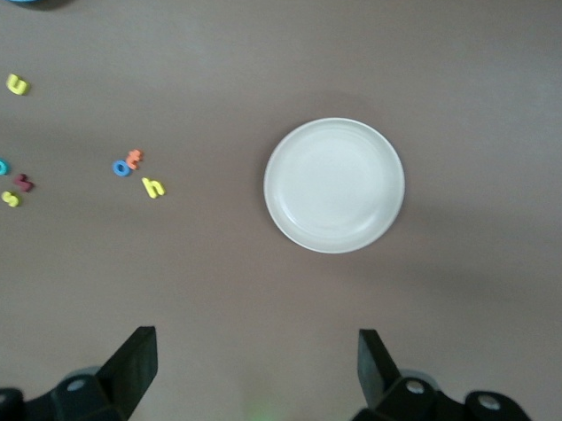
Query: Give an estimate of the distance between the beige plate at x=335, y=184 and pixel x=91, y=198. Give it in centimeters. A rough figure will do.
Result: Roughly 39cm
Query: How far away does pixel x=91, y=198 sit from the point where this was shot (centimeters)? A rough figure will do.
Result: Roughly 56cm
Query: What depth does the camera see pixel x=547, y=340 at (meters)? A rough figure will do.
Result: Roughly 0.55m
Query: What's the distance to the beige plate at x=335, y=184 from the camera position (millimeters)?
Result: Roughly 512mm
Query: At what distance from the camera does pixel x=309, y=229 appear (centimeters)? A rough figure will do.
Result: Roughly 53cm
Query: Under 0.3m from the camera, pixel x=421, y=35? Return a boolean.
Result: False
